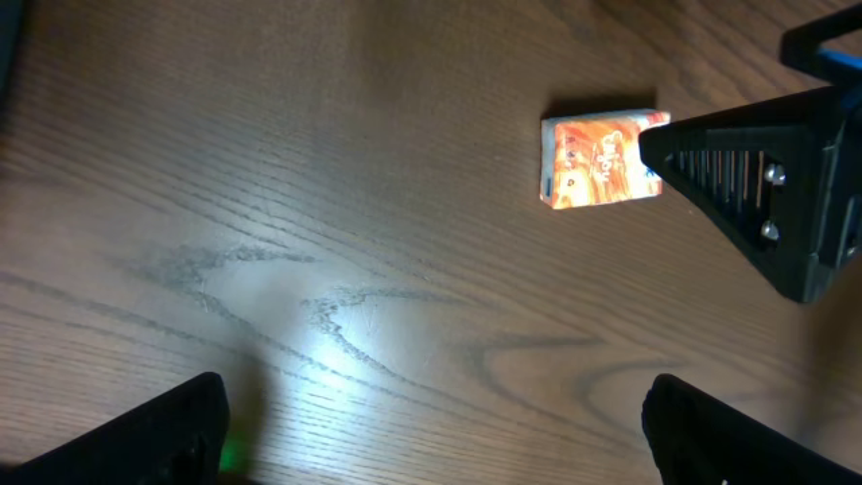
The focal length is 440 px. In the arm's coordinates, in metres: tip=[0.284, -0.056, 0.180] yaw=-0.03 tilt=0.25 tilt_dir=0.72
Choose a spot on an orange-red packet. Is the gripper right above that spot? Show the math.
Orange-red packet: at (597, 174)
Going straight down, the gripper lands at: (376, 212)
Error right in the image ~ 0.130 m
Error up in the image ~ 0.027 m
Image right, in the arm's axes = (cos(yaw), sin(yaw)) = (cos(-0.03), sin(-0.03)) = (1.000, -0.030)
Image up, in the arm's axes = (-sin(yaw), cos(yaw)) = (0.030, 1.000)
Move = error right * image right + error up * image up = 0.130 * (1.000, -0.030) + 0.027 * (0.030, 1.000) = (0.131, 0.023) m
Goal = tip + move = (0.284, -0.056) + (0.131, 0.023) = (0.415, -0.033) m
Distance to move = sqrt(0.131**2 + 0.023**2) = 0.133 m
Lined up (within 0.02 m)? 0.133 >= 0.02, so no
